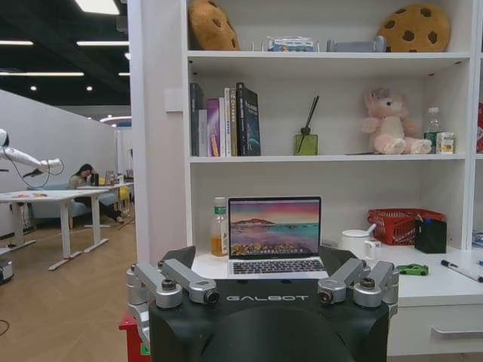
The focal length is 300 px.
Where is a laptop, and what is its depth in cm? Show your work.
Location: (273, 236)
Edge pixels: (229, 237), (320, 237)
Size in pixels = 320 - 229 = 91 px
Physical size ≈ 29.3 cm
Distance from the camera = focal length × physical size / size in pixels = 300 × 29.3 / 91 = 96.6 cm
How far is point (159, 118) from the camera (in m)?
1.201
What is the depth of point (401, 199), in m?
1.269
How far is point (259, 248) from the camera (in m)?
0.951
